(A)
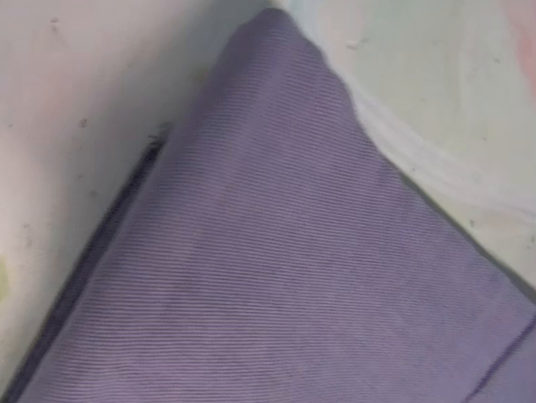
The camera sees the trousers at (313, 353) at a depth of 0.209m.
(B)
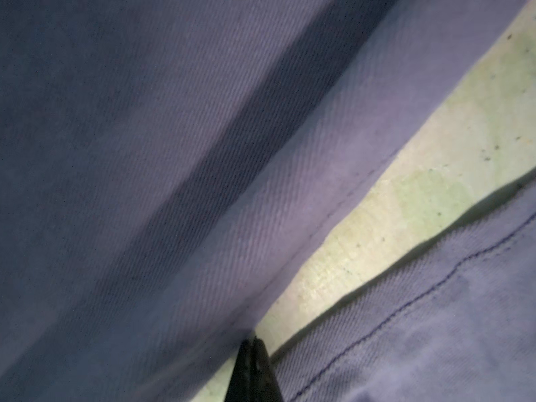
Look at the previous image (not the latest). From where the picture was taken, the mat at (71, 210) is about 0.186m away.
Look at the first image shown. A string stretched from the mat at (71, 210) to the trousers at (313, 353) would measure 0.119m.
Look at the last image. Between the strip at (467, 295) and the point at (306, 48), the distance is 0.114m.
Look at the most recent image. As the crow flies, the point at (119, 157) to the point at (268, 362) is 0.085m.
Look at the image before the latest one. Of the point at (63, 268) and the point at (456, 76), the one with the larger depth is the point at (456, 76).
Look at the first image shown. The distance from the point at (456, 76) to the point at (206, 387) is 0.209m.
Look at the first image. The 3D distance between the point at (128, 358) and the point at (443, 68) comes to 0.222m.
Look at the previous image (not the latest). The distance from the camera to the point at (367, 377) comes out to 0.234m.
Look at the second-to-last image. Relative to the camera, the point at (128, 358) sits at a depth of 0.155m.
